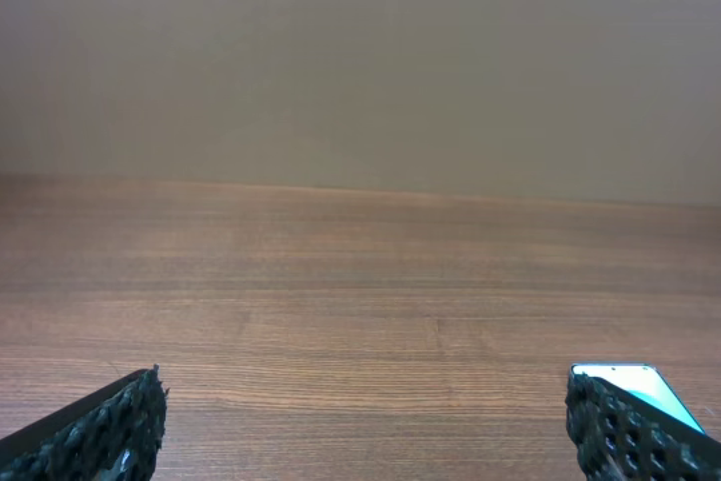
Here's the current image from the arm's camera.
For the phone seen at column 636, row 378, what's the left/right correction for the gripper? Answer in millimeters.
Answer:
right by 200mm
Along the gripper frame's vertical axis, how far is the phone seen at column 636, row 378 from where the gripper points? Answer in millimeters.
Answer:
down by 166mm
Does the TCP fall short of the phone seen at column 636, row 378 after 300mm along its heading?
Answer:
no
